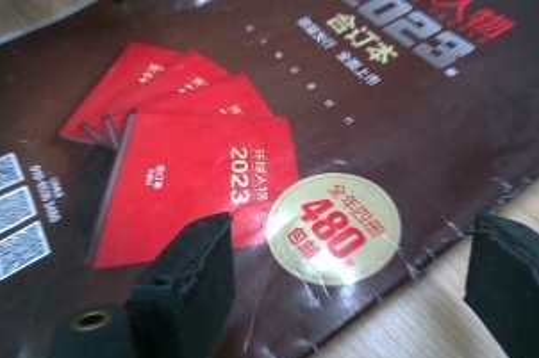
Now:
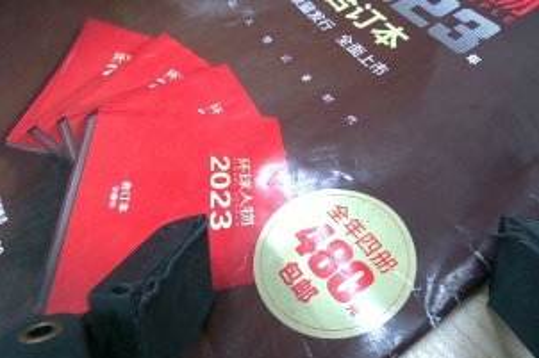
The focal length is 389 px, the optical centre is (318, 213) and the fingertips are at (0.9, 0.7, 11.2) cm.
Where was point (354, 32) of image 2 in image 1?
[352, 50]
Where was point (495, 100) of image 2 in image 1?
[468, 105]
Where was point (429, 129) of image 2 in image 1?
[412, 127]
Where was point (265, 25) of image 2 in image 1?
[276, 44]
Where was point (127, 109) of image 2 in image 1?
[161, 109]
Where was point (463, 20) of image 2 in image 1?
[443, 41]
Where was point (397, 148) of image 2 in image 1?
[386, 142]
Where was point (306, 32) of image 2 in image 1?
[311, 50]
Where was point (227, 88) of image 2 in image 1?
[245, 93]
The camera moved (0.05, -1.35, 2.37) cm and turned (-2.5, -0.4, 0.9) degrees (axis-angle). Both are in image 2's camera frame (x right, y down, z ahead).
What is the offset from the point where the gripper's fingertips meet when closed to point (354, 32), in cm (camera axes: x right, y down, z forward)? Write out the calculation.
In image 1: (352, 50)
Lens distortion: small
Without the rotation = (352, 50) rotated by (2.5, 0.4, -0.9) degrees = (353, 29)
Disparity in y = 29 − 32 = -3 px, too small to triangulate
Depth ≈ 14.8 cm
Right of the camera = (x − centre x) × depth ÷ focal length = (354 − 318) × 14.8 ÷ 389 = 1.4 cm
Down from the camera = (y − centre y) × depth ÷ focal length = (32 − 213) × 14.8 ÷ 389 = -6.9 cm
From the fingertips = (right, down, depth) − fingertips = (1.4, -6.9, 14.8) − (0.9, 0.7, 11.2) = (0.5, -7.6, 3.6) cm
Between the fingers? no
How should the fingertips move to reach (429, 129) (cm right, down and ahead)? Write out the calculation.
In image 1: (412, 127)
Lens distortion: small
Without the rotation = (412, 127) rotated by (2.5, 0.4, -0.9) degrees = (414, 107)
Disparity in y = 107 − 129 = -22 px
Pixels from centre = 107 − 213 = -106 px
Depth = (focal length × move down − pixels from centre × move ahead) ÷ disparity = (389 × (-1.35) − (-106) × 2.37) ÷ (-22) = (-525.15 − (-251.22)) ÷ (-22) = -273.93 ÷ (-22) = 12.5 cm
Right of the camera = (x − centre x) × depth ÷ focal length = (429 − 318) × 12.5 ÷ 389 = 3.6 cm
Down from the camera = (y − centre y) × depth ÷ focal length = (129 − 213) × 12.5 ÷ 389 = -2.7 cm
From the fingertips = (right, down, depth) − fingertips = (3.6, -2.7, 12.5) − (0.9, 0.7, 11.2) = (2.7, -3.4, 1.3) cm
Between the fingers? no
